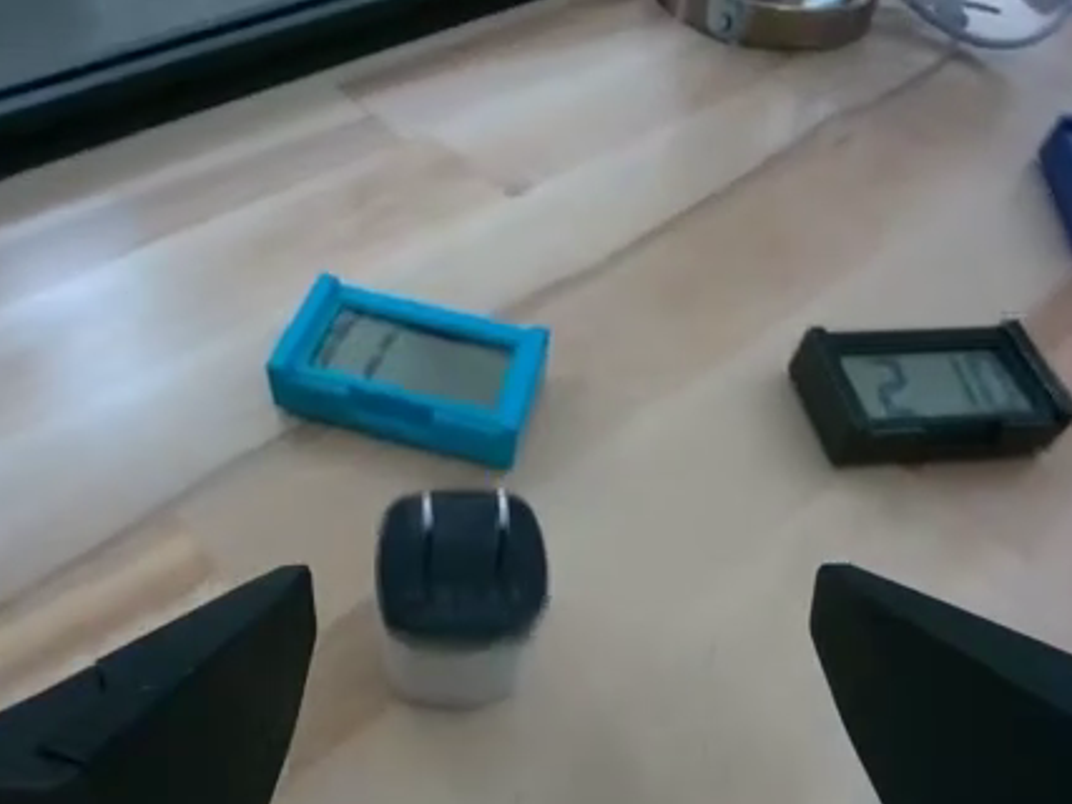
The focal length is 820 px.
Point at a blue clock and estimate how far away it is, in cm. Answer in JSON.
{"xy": [407, 370], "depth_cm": 19.6}
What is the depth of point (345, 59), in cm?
30.0
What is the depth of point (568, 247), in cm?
24.5
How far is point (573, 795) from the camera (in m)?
0.153
